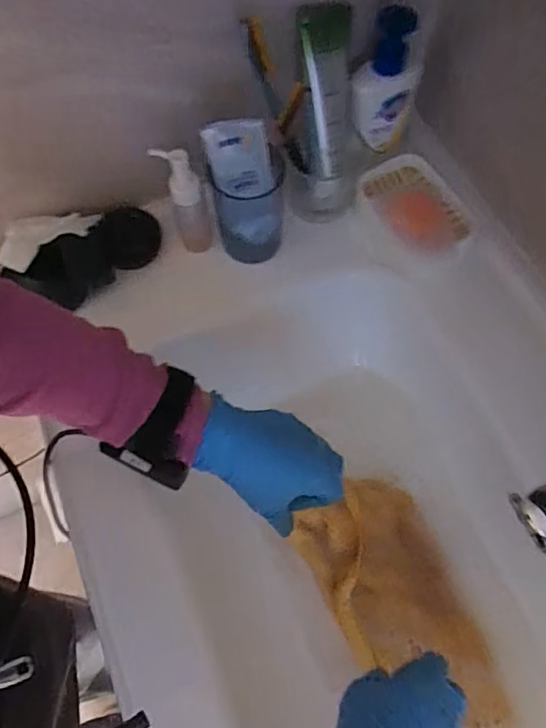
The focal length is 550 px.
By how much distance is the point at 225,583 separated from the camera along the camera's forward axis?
54.6 cm

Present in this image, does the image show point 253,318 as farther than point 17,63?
Yes

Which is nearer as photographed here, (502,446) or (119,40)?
(119,40)

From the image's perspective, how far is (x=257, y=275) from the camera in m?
0.566

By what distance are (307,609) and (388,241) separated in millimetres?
380

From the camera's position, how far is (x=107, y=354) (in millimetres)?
375

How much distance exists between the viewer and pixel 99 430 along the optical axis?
369mm

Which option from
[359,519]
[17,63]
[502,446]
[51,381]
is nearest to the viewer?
[51,381]

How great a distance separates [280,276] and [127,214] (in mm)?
164

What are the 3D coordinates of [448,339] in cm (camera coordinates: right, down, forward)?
(19.7, -2.7, 60.9)

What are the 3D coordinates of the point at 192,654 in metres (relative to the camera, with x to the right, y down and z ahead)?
(-0.075, 0.273, 0.521)

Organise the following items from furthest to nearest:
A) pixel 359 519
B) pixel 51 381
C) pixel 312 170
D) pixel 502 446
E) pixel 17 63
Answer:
1. pixel 502 446
2. pixel 359 519
3. pixel 312 170
4. pixel 17 63
5. pixel 51 381

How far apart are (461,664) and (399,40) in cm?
59.5

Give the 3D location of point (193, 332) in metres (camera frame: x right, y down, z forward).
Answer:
(-0.080, -0.032, 0.553)

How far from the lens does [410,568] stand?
55.8cm

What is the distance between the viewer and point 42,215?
537 mm

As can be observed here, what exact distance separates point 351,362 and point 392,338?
0.053 meters

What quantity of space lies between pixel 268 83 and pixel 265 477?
334mm

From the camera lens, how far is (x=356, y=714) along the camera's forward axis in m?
0.369

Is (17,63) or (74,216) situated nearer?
(17,63)

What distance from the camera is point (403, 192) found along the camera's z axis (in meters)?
0.566

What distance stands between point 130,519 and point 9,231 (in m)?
0.296

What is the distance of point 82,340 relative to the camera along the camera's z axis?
1.207ft
